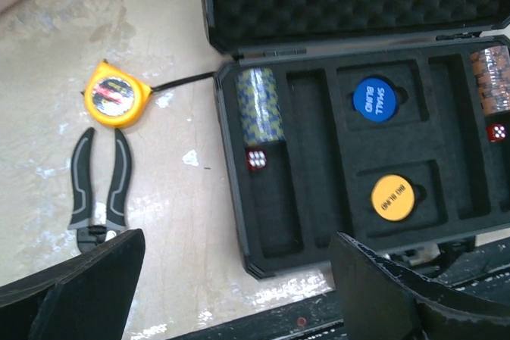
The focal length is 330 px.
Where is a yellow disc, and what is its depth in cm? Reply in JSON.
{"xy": [392, 193], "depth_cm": 32.9}
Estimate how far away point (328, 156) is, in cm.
33.7
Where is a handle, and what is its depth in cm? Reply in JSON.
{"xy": [115, 207], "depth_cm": 32.9}
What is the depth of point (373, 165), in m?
0.324
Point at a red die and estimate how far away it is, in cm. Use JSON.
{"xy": [495, 129], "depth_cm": 35.3}
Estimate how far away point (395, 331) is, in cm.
8.0
